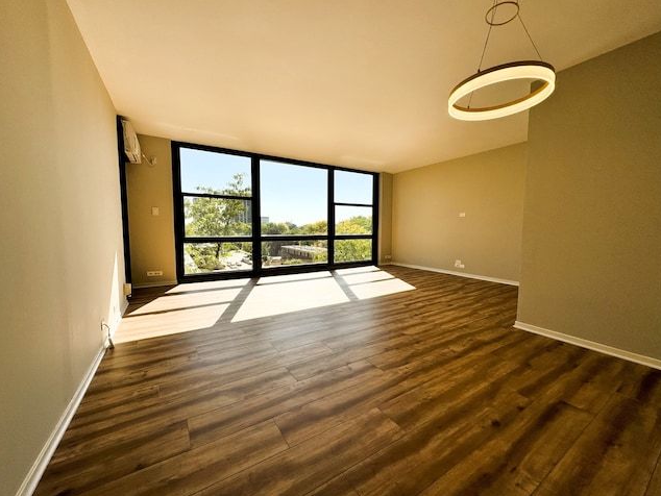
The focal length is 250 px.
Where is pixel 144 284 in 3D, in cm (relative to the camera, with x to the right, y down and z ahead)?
(-332, 66, 448)

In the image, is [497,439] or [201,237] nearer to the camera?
[497,439]

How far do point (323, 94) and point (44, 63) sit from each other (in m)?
2.35

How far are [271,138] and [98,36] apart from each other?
248 cm

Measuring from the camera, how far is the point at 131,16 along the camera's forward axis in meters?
1.92

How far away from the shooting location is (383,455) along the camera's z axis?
1.21 m

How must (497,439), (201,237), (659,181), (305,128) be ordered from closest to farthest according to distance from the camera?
1. (497,439)
2. (659,181)
3. (305,128)
4. (201,237)

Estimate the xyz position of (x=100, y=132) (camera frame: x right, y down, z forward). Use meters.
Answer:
(-2.38, -1.20, 2.60)

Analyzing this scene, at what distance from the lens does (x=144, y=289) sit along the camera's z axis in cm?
432

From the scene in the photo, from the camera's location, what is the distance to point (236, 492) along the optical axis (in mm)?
1037

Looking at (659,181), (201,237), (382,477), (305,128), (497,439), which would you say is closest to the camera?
(382,477)

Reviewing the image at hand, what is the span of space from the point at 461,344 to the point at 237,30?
3396 millimetres

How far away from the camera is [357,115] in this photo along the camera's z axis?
11.6 feet

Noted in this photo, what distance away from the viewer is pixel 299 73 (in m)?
2.59

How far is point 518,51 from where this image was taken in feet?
7.41

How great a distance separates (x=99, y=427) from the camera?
139cm

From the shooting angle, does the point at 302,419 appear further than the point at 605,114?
No

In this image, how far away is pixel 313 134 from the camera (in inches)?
168

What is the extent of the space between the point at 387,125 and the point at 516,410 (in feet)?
12.3

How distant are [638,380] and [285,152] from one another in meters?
5.63

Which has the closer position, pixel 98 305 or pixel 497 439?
pixel 497 439

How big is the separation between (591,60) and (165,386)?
4473 mm

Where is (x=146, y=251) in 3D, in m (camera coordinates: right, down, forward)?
(-3.27, 0.06, 4.45)
